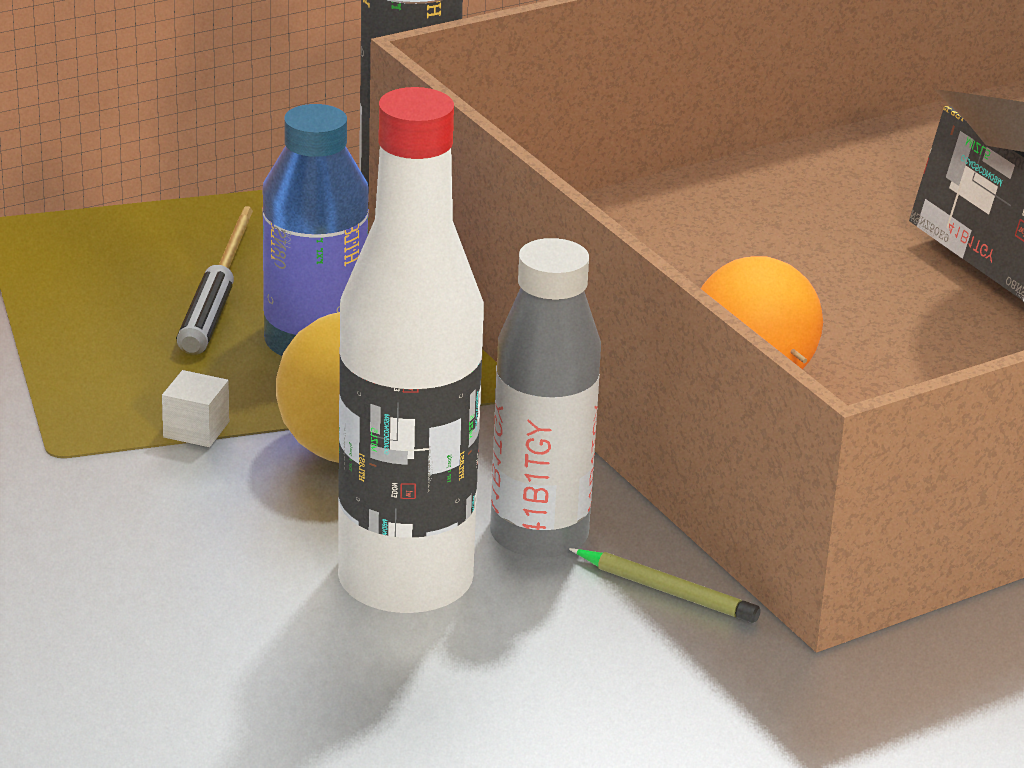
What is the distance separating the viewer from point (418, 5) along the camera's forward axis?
57.29 inches

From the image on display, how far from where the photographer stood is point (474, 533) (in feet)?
4.071

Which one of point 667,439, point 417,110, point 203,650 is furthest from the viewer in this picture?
point 667,439

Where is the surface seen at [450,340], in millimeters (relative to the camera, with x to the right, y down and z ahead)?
(-25, -18, 1163)

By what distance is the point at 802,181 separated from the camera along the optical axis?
1.575 metres

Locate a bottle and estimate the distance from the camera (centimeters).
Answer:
(410, 376), 116.6 centimeters

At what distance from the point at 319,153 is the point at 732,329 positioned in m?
0.249

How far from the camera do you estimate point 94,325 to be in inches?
55.97

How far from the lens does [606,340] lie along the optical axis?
1.306m

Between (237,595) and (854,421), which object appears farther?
(237,595)

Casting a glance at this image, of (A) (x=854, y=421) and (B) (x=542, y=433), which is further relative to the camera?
(B) (x=542, y=433)

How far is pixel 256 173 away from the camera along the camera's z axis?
191.1 centimetres

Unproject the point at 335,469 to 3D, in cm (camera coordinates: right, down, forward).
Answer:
(-8.2, 4.0, 132.3)

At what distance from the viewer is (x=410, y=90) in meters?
1.143

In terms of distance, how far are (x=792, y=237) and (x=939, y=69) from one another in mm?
198

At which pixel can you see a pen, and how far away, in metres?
(672,585), 1.244 metres

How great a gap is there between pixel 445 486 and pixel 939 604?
227 millimetres

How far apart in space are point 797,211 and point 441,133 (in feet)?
1.496

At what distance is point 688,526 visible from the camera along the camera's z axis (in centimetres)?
128.3
